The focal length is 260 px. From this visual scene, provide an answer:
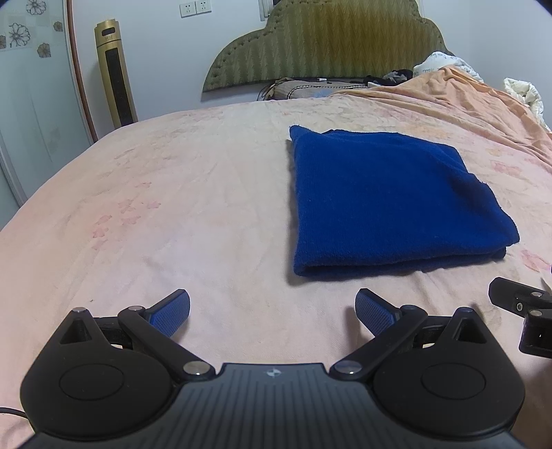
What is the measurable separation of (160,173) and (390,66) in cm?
170.7

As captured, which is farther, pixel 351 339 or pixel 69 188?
pixel 69 188

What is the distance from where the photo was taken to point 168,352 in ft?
0.22

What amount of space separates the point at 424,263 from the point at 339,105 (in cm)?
52.9

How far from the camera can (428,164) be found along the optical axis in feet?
0.81

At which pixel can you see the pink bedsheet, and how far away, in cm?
(173, 207), 26.7 cm

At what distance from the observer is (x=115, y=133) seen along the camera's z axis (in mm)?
618

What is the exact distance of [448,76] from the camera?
60.1 centimetres

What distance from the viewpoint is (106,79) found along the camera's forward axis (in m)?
0.87

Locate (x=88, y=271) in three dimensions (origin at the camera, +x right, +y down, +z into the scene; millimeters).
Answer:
(-175, 40, 195)

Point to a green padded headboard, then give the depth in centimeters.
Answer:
[328, 45], 122.0 centimeters

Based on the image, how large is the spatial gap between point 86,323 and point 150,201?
239 millimetres

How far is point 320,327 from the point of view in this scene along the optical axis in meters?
0.15

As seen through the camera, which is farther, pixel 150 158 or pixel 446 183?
pixel 150 158

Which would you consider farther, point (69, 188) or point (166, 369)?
point (69, 188)

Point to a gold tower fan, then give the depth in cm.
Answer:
(114, 73), 86.9 cm

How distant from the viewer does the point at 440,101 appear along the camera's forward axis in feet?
1.80

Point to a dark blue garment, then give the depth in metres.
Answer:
(386, 197), 0.208 metres

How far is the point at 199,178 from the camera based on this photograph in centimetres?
31.8

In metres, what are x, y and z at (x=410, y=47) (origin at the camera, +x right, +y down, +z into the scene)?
(0.945, -1.265, 1.282)
